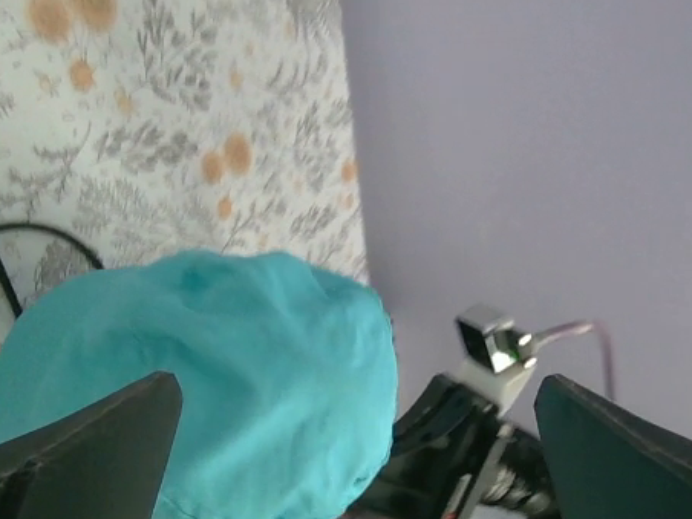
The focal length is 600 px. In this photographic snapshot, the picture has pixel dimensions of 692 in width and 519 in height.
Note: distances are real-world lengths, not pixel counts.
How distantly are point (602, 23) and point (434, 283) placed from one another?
1.282ft

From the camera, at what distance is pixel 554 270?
779mm

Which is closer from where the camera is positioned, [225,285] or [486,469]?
[225,285]

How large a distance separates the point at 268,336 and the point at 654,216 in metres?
0.611

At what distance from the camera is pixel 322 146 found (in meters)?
0.721

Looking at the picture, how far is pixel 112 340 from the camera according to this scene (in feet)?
0.802

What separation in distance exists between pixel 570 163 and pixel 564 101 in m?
0.073

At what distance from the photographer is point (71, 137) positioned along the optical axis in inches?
16.50

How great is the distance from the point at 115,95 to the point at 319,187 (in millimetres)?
300

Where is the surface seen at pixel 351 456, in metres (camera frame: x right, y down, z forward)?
(0.002, 0.088, 0.261)

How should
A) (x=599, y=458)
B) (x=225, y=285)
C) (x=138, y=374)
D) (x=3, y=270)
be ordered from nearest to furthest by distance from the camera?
(x=599, y=458)
(x=138, y=374)
(x=225, y=285)
(x=3, y=270)

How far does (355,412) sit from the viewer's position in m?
0.263

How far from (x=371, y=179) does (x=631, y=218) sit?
34.7 cm

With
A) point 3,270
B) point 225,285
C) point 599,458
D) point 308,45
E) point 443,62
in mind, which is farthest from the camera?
point 443,62

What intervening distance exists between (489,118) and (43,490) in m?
0.742

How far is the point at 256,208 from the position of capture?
607 millimetres

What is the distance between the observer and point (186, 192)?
517 millimetres

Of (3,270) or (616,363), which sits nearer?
(3,270)

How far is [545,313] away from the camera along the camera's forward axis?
0.803 metres

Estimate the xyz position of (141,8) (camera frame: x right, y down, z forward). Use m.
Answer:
(-0.156, -0.191, 0.473)

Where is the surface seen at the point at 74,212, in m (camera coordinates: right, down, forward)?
(-0.188, -0.032, 0.421)

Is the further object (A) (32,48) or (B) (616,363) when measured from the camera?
(B) (616,363)

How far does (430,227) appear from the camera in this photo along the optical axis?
839 mm
